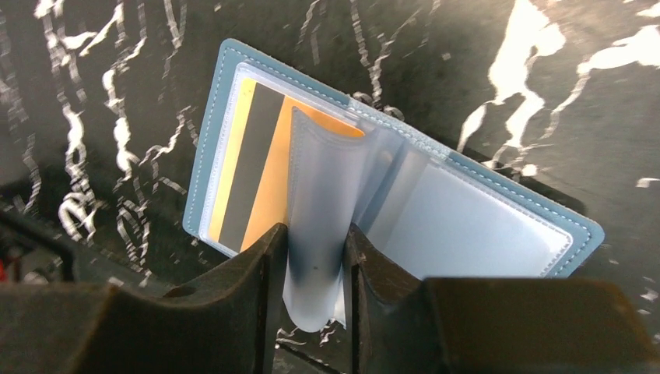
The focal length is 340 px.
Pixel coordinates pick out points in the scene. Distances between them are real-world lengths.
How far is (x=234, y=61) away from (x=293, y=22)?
0.101 ft

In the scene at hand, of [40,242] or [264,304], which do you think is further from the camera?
[40,242]

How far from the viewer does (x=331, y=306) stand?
0.159 metres

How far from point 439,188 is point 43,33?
8.04 inches

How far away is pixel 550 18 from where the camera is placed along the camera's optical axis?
0.104 meters

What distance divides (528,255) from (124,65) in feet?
0.645

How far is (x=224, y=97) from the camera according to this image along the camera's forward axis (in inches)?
5.88

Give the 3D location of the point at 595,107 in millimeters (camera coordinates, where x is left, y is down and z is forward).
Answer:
(-87, -27, 109)

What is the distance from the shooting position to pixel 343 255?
0.142 metres

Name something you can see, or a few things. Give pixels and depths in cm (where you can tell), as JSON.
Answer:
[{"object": "clear plastic pocket leaf", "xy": [316, 202]}, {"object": "orange-tan credit card", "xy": [268, 178], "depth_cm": 15.8}]

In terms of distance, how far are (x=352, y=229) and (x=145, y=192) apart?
0.411ft

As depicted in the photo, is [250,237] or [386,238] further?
[250,237]

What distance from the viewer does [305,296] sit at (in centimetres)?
15.0

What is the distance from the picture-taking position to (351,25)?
4.83 inches

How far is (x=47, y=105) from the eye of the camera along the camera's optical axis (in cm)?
18.5

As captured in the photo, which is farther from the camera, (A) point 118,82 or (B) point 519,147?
(A) point 118,82

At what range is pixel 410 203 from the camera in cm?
13.5

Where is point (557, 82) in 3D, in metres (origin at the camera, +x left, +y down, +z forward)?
(-0.075, -0.036, 0.110)
